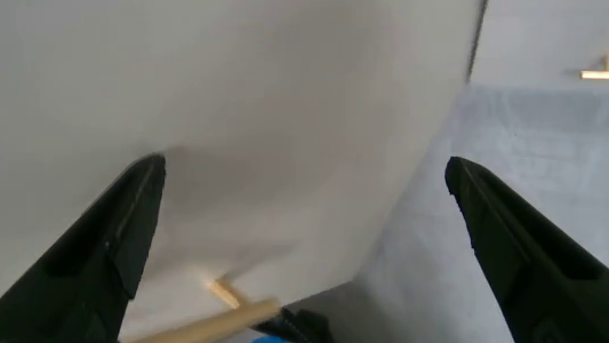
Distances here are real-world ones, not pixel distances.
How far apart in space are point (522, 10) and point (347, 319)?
62.3 centimetres

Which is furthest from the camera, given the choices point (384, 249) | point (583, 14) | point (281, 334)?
point (384, 249)

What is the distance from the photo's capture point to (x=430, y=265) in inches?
29.70

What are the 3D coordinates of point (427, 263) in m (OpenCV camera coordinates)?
(0.241, 0.181, 0.757)

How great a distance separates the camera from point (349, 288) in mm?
798

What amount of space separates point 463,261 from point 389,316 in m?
0.18

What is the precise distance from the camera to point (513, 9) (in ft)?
1.42

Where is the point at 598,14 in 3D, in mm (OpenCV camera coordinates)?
(304, -164, 415)

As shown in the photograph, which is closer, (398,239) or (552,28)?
(552,28)

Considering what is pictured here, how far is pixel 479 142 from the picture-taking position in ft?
2.51

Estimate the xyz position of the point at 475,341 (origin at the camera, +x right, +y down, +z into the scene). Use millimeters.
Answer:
(313, 312, 710)

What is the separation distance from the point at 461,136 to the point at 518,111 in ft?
0.36

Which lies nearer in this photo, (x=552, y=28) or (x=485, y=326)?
(x=552, y=28)

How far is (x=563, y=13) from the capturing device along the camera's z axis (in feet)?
1.39

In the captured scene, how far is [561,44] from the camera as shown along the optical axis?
475mm

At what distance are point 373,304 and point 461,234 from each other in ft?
0.73

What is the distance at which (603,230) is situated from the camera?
0.67 meters

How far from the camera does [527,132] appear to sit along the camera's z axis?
74.0 centimetres

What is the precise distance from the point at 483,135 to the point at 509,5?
37.8cm

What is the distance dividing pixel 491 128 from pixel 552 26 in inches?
13.20

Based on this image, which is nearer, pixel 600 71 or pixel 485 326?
pixel 600 71

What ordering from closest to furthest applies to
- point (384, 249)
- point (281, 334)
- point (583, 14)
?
point (583, 14) < point (281, 334) < point (384, 249)

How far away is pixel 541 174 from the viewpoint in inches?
28.30
